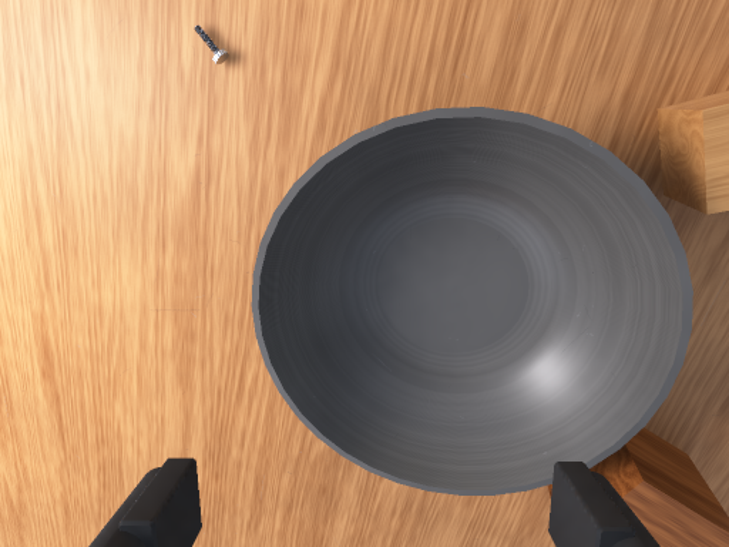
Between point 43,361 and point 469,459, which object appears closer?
point 469,459

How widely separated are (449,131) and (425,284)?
7.8cm

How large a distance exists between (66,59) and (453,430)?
9.95 inches

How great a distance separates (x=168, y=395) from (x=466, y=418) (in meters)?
0.179

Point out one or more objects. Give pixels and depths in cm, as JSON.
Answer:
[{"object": "cube", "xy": [665, 493], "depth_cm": 17.3}, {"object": "bowl", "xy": [471, 301], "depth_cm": 20.7}, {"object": "bolt", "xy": [212, 46], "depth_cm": 18.8}]

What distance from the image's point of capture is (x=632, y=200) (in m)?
0.142

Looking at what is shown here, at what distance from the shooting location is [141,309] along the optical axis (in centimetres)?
25.1

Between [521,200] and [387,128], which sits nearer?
[387,128]

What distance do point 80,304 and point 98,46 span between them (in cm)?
14.2

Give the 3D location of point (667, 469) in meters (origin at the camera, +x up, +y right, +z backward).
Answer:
(-0.085, 0.131, -0.192)

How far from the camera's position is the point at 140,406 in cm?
27.9

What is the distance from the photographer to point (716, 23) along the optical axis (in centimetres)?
15.6

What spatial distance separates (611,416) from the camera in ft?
0.572

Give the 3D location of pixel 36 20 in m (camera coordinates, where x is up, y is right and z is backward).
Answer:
(0.116, -0.151, -0.203)

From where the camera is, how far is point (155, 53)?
7.80 inches

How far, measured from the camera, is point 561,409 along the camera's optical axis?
192mm

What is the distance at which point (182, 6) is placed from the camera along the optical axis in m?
0.189

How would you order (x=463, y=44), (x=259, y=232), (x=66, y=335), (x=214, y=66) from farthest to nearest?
(x=66, y=335) > (x=259, y=232) > (x=214, y=66) > (x=463, y=44)
